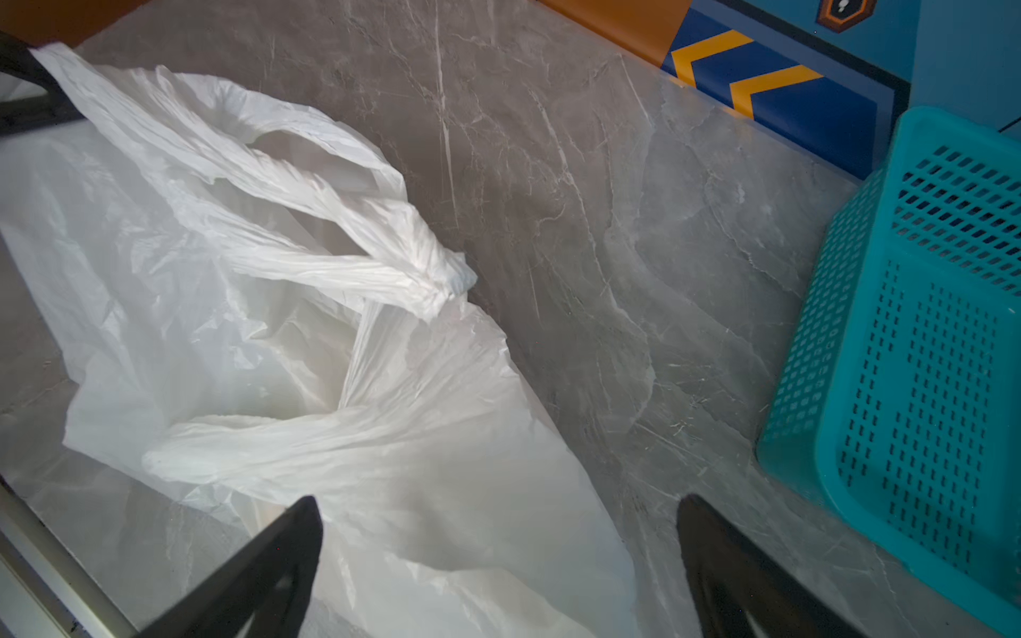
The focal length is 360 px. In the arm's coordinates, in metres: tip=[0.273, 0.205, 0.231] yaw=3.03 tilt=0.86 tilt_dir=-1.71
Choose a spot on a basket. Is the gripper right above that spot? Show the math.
Basket: at (891, 437)
Spot straight below the gripper: (493, 487)
Offset right in the image ≈ 0.358 m
Offset up in the image ≈ 0.039 m
Image right, in the arm's axes = (cos(yaw), sin(yaw)) = (cos(3.03), sin(3.03)) = (-0.994, 0.111)
Image up, in the arm's axes = (-sin(yaw), cos(yaw)) = (-0.111, -0.994)
Move = offset right × image right + offset up × image up = 0.358 × (-0.994, 0.111) + 0.039 × (-0.111, -0.994) = (-0.360, 0.001) m
New position = tip + move = (0.273, 0.205) + (-0.360, 0.001) = (-0.087, 0.206) m
Distance to move = √((-0.360)² + 0.001²) = 0.360 m
Lined up (within 0.02 m)? 0.360 ≥ 0.02, so no
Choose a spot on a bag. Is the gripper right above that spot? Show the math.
Bag: at (218, 304)
Spot straight below the gripper: (493, 487)
Offset right in the image ≈ -0.149 m
Offset up in the image ≈ 0.086 m
Image right, in the arm's axes = (cos(yaw), sin(yaw)) = (cos(3.03), sin(3.03)) = (-0.994, 0.111)
Image up, in the arm's axes = (-sin(yaw), cos(yaw)) = (-0.111, -0.994)
Move = offset right × image right + offset up × image up = -0.149 × (-0.994, 0.111) + 0.086 × (-0.111, -0.994) = (0.139, -0.102) m
New position = tip + move = (0.273, 0.205) + (0.139, -0.102) = (0.412, 0.103) m
Distance to move = √(0.139² + (-0.102)²) = 0.172 m
Lined up (within 0.02 m)? 0.172 ≥ 0.02, so no
